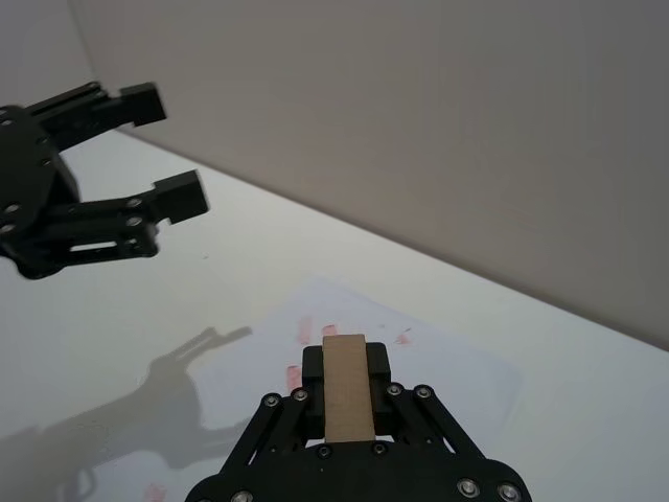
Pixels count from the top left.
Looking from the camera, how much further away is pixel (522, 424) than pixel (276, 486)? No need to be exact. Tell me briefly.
The gap is 0.18 metres.
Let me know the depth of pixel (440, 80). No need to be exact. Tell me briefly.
Depth: 0.34 metres.
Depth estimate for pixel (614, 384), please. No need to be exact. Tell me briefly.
Pixel (614, 384) sits about 0.30 metres away.
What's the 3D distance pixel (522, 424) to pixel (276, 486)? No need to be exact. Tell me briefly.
Approximately 0.24 metres.
